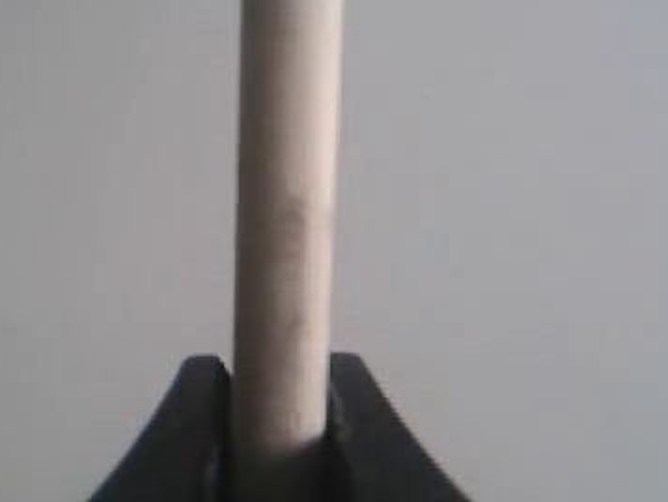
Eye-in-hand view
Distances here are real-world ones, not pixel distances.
The spot at pixel (x=601, y=0) and the spot at pixel (x=374, y=6) sit about 13.3 centimetres from each other.
The depth of the spot at pixel (x=577, y=321) is 56.1 centimetres.
The spot at pixel (x=581, y=118) sits 54.6 centimetres from the camera.
